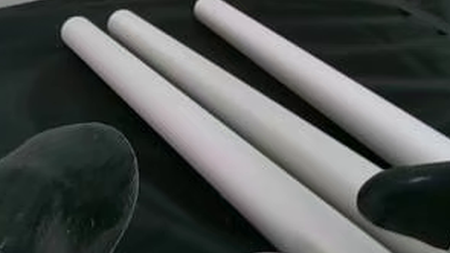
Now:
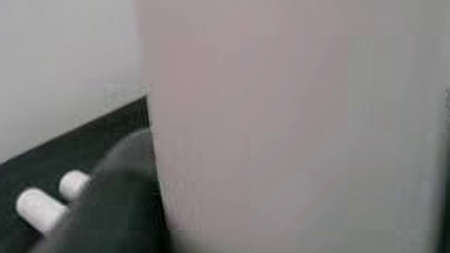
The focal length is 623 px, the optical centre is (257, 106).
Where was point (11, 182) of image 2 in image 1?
[61, 11]
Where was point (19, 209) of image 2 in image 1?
[63, 33]
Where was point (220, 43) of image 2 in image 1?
out of view
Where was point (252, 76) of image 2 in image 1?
out of view
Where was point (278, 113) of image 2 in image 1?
out of view
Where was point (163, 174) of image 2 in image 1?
moved
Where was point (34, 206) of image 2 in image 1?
[79, 29]
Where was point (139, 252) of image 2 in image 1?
on the gripper
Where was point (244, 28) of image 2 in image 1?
out of view
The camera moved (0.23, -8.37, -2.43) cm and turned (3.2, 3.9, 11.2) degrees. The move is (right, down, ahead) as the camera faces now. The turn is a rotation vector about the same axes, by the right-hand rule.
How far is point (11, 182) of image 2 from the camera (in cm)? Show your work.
In image 1: (61, 11)
Lens distortion: small
With the camera's turn undone = (61, 11) rotated by (-3.2, -3.9, -11.2) degrees = (3, 89)
Disparity in y = 89 - 182 = -93 px
Pixels from centre = 89 - 106 = -17 px
Depth = (focal length * move down - pixels from centre * move ahead) / disparity = (623 * (-8.37) - (-17) * (-2.43)) / (-93) = (-5214.51 - 41.31) / (-93) = -5255.82 / (-93) = 56.5 cm
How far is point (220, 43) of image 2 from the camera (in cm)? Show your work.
In image 1: out of view, so can't triangulate
Depth: about 6.0 cm
